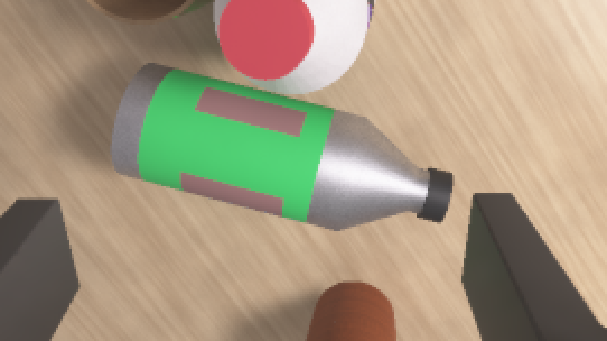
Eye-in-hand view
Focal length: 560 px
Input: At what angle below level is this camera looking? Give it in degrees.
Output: 67 degrees.
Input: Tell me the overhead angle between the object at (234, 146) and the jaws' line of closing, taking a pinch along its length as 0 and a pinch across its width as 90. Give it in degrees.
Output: 13 degrees.
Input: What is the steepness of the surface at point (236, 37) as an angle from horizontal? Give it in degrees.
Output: 0 degrees.
